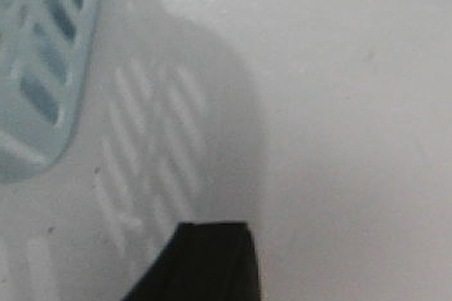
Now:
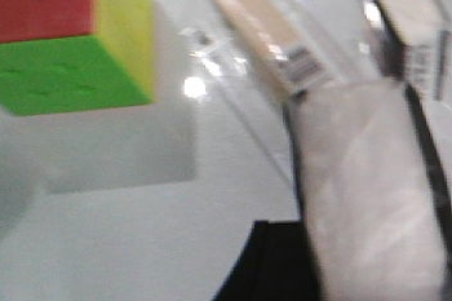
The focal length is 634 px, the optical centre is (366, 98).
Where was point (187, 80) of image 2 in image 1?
out of view
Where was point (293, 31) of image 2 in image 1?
out of view
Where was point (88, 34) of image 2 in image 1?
out of view
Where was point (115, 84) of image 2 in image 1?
out of view
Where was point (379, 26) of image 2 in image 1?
out of view
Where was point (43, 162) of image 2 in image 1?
out of view
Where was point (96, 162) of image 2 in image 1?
out of view
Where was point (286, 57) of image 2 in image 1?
out of view
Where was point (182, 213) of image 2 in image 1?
out of view
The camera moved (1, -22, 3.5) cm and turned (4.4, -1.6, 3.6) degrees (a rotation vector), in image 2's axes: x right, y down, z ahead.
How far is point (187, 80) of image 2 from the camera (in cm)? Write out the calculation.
Match in image 1: out of view, so can't triangulate
Depth ≈ 42.0 cm
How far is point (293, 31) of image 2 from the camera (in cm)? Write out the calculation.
Match in image 1: out of view, so can't triangulate
Depth ≈ 33.4 cm
